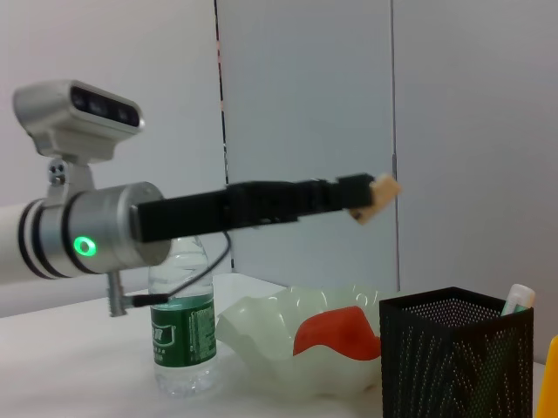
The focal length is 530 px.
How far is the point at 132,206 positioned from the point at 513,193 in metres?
0.380

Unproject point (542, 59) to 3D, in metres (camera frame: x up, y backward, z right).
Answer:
(0.141, -0.498, 0.241)

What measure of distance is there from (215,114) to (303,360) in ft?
2.046

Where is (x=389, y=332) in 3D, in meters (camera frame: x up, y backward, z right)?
(-0.085, -0.366, 0.072)

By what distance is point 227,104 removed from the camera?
0.951m

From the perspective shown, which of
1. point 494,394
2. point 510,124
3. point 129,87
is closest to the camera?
point 494,394

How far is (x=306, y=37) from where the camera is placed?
2.494 ft

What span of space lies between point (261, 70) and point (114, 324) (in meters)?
0.448

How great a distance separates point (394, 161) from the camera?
656 millimetres

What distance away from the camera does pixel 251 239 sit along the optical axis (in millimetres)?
942

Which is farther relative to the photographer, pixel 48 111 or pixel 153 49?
pixel 153 49

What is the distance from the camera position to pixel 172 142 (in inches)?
36.23

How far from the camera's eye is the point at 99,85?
0.847 metres

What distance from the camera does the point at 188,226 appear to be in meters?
0.340

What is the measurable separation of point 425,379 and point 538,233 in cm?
25.7

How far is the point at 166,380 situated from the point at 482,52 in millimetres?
450

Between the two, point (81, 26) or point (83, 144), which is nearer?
point (83, 144)

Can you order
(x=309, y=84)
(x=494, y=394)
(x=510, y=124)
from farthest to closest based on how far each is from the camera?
(x=309, y=84), (x=510, y=124), (x=494, y=394)

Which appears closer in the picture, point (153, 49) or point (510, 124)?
point (510, 124)

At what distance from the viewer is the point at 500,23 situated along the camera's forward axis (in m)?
0.527

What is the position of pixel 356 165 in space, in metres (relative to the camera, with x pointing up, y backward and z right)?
(0.060, -0.709, 0.096)

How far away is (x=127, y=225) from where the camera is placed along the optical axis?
0.347 meters

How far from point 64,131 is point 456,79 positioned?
0.404 meters
